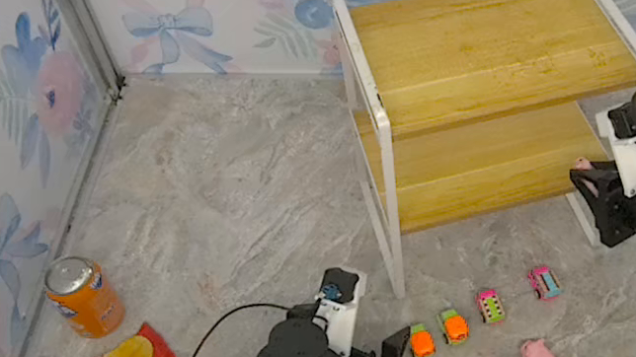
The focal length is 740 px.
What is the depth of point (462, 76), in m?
0.771
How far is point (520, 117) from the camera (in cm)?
75.2
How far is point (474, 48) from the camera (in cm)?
79.6
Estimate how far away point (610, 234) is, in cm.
76.3
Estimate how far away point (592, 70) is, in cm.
77.5
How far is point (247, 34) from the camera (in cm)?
119.3
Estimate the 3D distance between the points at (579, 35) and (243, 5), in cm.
56.8
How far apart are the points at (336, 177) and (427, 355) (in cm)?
32.1
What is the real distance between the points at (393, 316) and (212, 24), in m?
0.559
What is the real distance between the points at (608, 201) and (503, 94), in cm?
15.2
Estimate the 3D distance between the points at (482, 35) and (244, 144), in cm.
49.0
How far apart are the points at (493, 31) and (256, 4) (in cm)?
48.1
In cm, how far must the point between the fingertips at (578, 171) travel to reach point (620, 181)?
10.6
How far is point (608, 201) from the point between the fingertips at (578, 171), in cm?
11.3
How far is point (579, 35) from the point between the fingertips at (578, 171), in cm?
15.6
